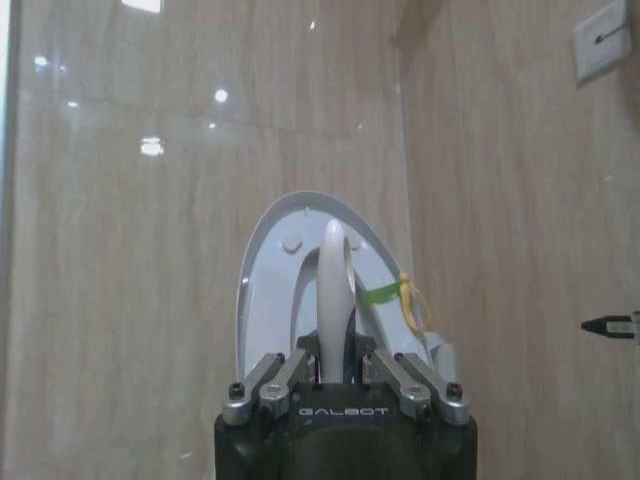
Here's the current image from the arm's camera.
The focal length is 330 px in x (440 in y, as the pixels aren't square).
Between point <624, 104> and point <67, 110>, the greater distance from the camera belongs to point <67, 110>.
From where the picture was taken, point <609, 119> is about sixty-four centimetres away.
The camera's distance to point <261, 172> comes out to ninety-one centimetres.
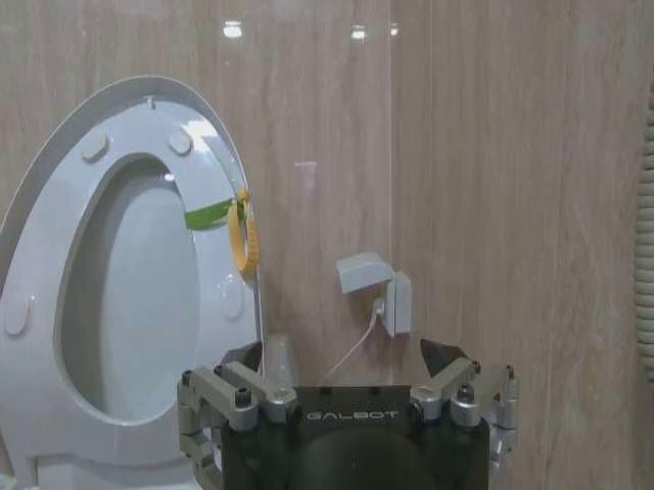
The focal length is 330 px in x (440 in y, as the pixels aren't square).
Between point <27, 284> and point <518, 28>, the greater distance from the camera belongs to point <27, 284>.
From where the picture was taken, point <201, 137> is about fifty-one centimetres away.
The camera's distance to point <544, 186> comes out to thirty-three centimetres.
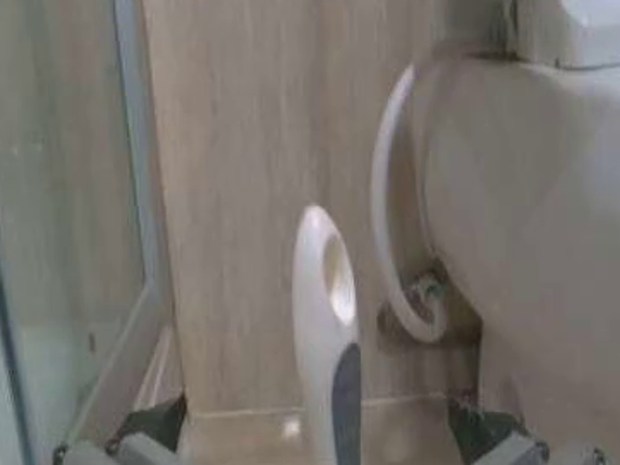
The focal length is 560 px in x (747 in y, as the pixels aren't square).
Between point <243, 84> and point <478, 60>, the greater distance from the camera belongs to point <243, 84>.
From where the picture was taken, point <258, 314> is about eighty-two centimetres away.
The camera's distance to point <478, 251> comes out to fifty-four centimetres.
